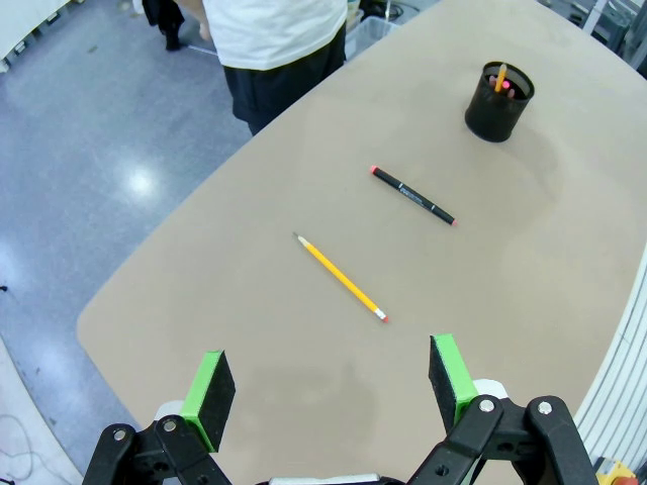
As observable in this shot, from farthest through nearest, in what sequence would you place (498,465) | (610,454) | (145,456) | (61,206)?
(61,206)
(610,454)
(498,465)
(145,456)

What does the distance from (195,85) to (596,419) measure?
7.196 ft

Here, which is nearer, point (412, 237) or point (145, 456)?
point (145, 456)

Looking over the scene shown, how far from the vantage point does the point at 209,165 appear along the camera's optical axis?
1634mm

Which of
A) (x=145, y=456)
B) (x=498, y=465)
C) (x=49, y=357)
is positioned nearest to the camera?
(x=145, y=456)

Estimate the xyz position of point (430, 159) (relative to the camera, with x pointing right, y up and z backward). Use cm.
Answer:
(15.2, 13.1, -50.6)

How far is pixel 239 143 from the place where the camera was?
166.7cm

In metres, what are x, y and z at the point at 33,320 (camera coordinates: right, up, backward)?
(-1.456, -0.356, -1.399)

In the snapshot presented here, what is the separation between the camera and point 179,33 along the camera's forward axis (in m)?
2.02

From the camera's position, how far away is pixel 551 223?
0.47 meters

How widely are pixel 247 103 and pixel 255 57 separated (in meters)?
0.16

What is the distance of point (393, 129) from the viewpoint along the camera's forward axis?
52.6cm

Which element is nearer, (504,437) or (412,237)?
(504,437)

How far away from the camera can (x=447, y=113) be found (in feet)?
1.76

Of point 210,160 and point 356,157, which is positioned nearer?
point 356,157

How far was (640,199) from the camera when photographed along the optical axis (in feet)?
1.56

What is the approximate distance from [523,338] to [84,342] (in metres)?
0.59

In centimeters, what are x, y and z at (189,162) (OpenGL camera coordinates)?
(-64.9, 41.9, -164.6)

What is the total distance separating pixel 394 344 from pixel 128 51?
2.60m

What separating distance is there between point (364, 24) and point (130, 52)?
1572 millimetres

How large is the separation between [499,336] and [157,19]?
232.1 centimetres

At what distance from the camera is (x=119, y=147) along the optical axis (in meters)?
1.71

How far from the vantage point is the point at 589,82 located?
0.57 m
